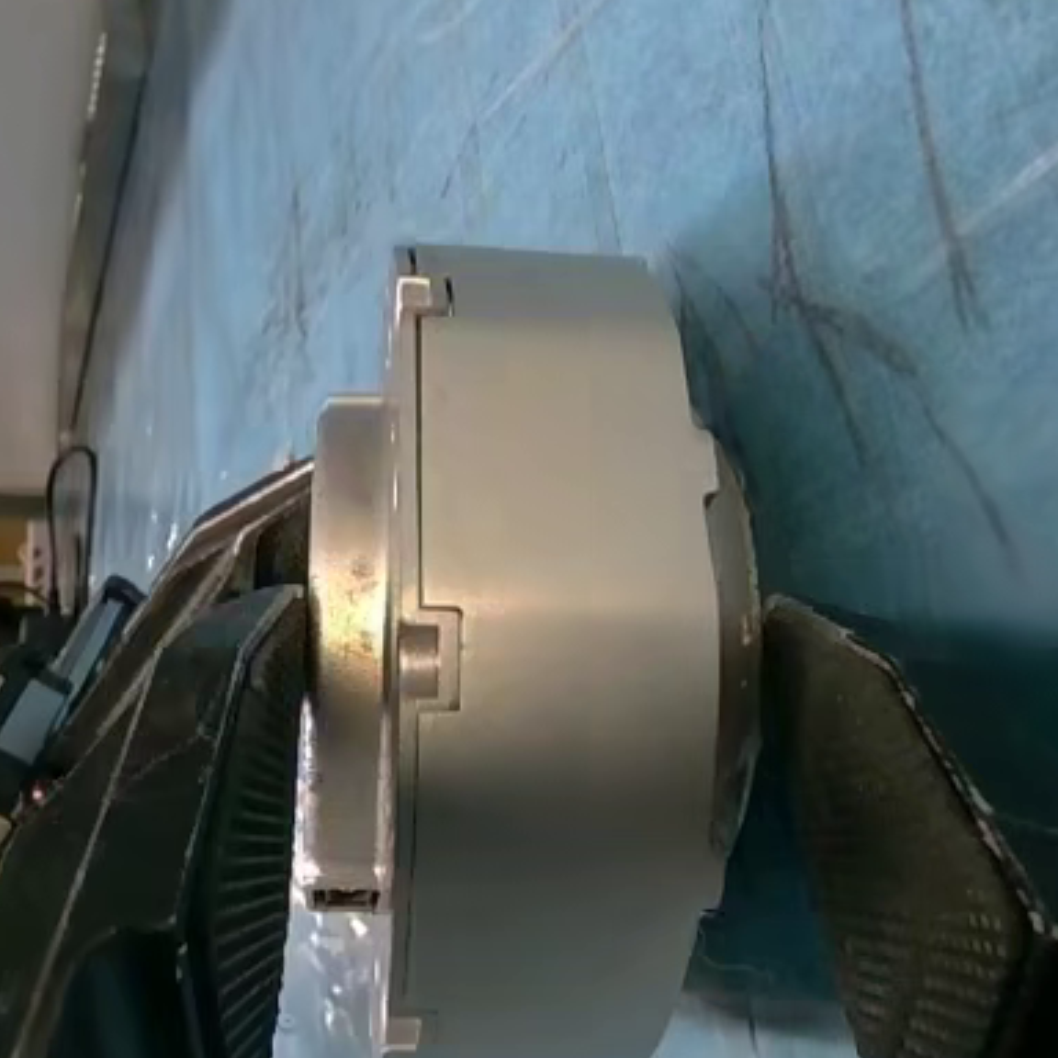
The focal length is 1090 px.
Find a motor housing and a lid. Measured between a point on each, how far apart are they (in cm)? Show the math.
Motor housing: at (538, 681), depth ≈ 8.8 cm
Lid: at (356, 681), depth ≈ 9.9 cm
Gap across the image ≈ 1.5 cm
Depth gap = 9.9 - 8.8 = 1.1 cm
Total distance = √(gap across the image² + depth gap²) = √(1.5² + 1.1²) = 1.9 cm
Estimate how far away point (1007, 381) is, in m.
0.093
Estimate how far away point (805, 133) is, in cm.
11.7
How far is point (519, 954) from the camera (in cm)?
9.7
